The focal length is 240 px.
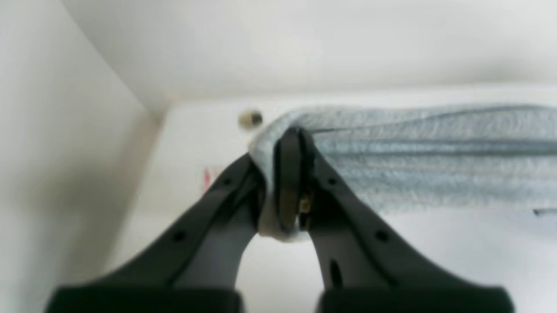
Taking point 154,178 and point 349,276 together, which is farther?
point 154,178

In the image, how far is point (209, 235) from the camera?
0.065m

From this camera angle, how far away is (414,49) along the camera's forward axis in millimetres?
505

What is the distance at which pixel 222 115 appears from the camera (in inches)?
23.86

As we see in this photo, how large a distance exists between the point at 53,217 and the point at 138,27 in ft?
1.414

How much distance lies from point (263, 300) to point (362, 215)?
0.359 meters

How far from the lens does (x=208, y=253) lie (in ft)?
0.212

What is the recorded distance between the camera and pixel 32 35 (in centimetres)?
42.6

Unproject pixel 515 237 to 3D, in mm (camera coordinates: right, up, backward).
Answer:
(366, -124, -366)

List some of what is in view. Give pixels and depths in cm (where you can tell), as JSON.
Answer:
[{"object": "white table", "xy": [450, 243], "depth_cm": 37.4}, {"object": "shirt", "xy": [426, 148]}]

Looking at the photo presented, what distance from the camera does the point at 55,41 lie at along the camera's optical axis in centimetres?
46.1

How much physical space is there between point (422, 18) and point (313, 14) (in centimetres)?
21.1

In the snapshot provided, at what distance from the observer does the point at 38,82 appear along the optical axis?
1.435ft

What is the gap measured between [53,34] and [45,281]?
1.585 feet

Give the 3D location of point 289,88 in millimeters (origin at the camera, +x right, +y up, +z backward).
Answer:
(15, 181, -611)

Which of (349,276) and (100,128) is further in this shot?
(100,128)

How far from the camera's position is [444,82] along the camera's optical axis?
1.839 feet
